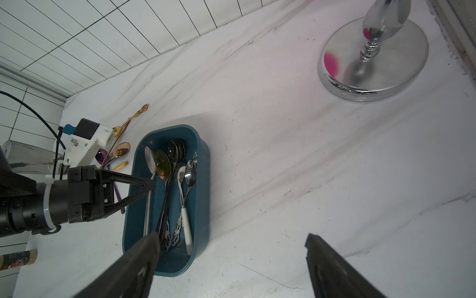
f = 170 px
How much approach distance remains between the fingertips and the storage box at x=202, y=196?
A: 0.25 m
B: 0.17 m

B

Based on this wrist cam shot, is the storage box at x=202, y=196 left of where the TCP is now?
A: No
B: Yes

B

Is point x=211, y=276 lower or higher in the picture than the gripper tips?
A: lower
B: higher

A

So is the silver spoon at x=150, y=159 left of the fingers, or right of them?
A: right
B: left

B

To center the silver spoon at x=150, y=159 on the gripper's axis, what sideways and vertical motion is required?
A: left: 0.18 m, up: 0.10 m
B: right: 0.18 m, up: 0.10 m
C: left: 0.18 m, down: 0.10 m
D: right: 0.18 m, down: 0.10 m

C

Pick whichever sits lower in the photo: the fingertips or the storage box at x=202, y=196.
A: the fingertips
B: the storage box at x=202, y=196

A

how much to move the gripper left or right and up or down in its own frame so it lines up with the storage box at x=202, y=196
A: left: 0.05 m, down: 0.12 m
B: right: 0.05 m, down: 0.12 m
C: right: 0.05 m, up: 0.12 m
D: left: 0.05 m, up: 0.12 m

A

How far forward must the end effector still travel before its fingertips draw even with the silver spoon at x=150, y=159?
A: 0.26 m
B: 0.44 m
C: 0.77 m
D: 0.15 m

A

